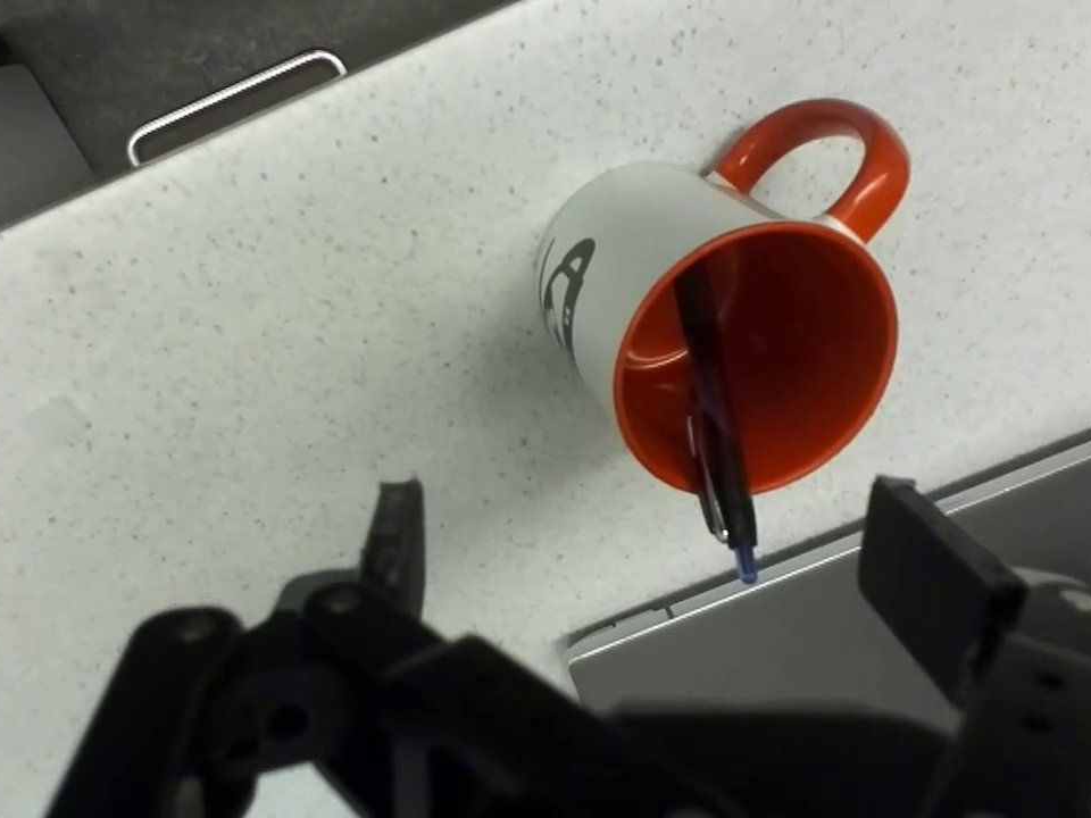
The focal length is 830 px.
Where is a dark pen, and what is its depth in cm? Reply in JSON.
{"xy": [724, 466], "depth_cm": 24.2}
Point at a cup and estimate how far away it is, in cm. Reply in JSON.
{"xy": [625, 263], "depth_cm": 23.9}
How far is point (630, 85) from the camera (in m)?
0.292
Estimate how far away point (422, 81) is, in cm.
28.0
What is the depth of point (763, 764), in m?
0.088
